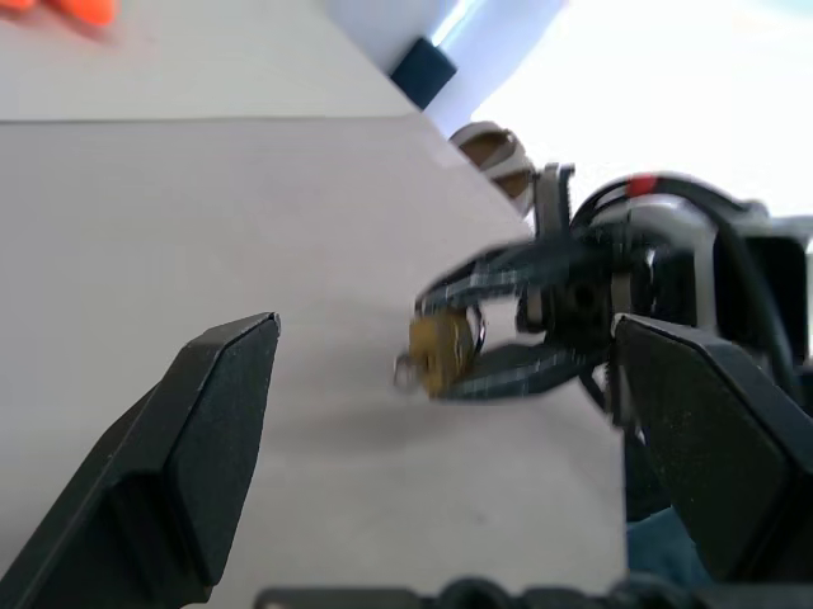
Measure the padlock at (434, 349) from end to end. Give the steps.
True size: about 2.4 cm
Opposite edges: (414, 371), (467, 316)
Size in pixels = sqrt((467 - 414)^2 + (371 - 316)^2) = 76 px
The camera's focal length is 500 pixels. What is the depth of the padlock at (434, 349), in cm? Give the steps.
Depth = focal length * true size / size in pixels = 500 * 2.4 / 76 = 15.8 cm
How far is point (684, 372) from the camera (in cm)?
8.0
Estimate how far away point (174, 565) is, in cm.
6.5
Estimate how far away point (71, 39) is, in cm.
27.7
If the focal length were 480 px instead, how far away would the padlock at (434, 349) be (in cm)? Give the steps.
Depth = focal length * true size / size in pixels = 480 * 2.4 / 76 = 15.2 cm
